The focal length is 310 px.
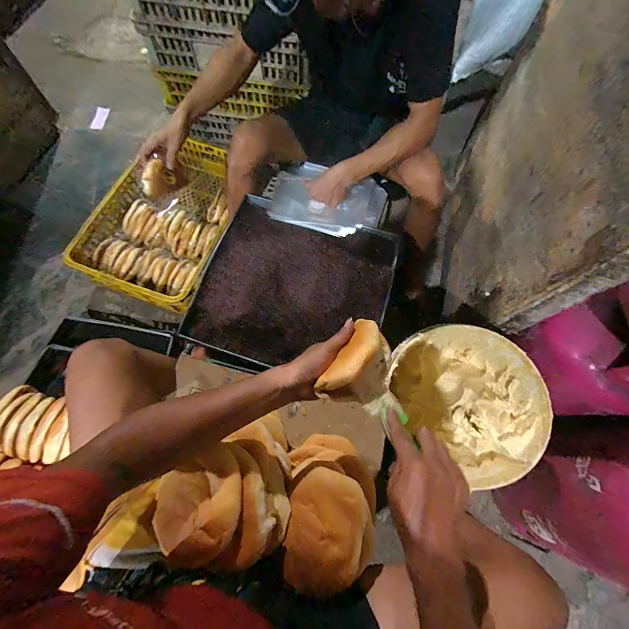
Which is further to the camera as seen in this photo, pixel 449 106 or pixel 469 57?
pixel 449 106

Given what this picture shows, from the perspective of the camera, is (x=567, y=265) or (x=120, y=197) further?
(x=120, y=197)

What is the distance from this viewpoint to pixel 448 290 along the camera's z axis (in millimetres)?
985

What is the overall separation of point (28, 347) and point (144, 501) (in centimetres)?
93.7

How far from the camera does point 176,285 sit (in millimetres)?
1013

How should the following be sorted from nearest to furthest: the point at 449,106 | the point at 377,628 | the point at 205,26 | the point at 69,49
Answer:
the point at 377,628 < the point at 205,26 < the point at 449,106 < the point at 69,49

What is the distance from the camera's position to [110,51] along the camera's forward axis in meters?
1.833

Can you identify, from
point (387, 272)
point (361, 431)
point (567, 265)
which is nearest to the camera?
point (567, 265)

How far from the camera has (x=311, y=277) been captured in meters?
0.763

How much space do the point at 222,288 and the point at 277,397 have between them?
41.9cm

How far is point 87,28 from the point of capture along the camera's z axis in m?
1.756

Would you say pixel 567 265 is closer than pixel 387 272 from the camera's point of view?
Yes

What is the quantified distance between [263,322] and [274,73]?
3.065 feet

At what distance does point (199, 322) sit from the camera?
73.6 centimetres

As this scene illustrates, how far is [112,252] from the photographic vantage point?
3.442ft

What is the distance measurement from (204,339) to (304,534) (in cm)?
45.0

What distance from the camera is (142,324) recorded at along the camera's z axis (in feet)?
3.412

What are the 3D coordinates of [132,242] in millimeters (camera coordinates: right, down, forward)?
(-634, -250, 1072)

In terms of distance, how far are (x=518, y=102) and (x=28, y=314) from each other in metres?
1.640

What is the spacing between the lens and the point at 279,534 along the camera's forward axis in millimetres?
430

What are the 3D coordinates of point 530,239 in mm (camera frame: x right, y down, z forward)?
(437, -152, 620)

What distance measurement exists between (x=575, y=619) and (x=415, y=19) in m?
1.553

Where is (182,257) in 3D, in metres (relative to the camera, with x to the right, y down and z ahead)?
(-0.463, -0.199, 1.078)
